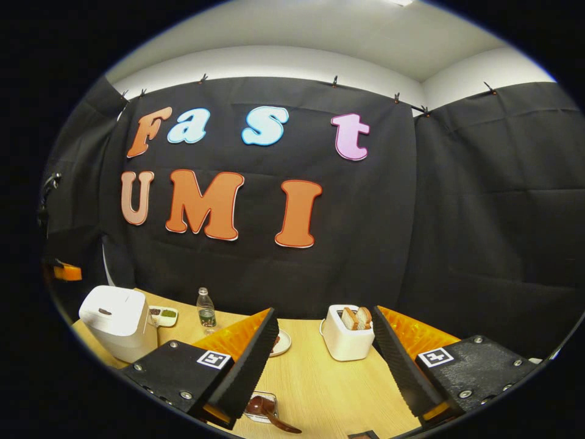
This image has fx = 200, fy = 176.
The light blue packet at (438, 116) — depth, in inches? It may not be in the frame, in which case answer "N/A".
N/A
What depth would a depth sensor at the camera report for point (485, 280), in inches?
14.7 inches.
Point (373, 92) and the white toaster at (346, 338): which of them is farther from the lens? It may not be in the frame, in which case answer "N/A".
Point (373, 92).
